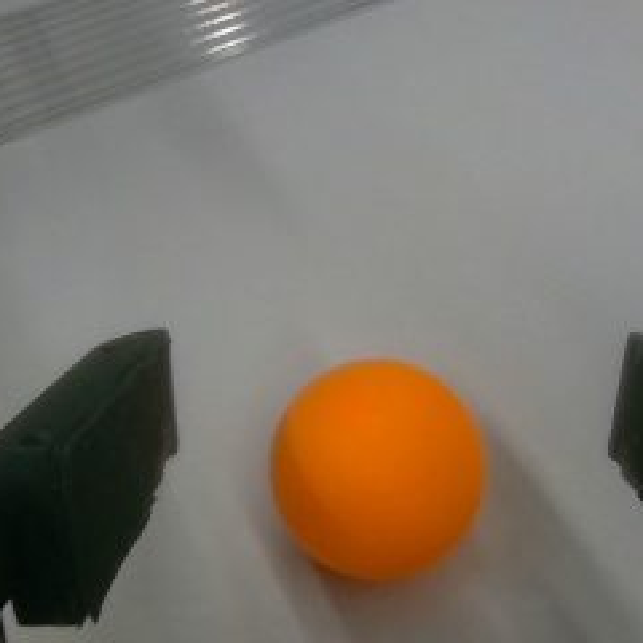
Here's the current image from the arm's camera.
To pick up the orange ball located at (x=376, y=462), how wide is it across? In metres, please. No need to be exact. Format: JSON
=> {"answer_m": 0.04}
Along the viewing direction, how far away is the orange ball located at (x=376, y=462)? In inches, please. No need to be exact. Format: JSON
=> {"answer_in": 4}
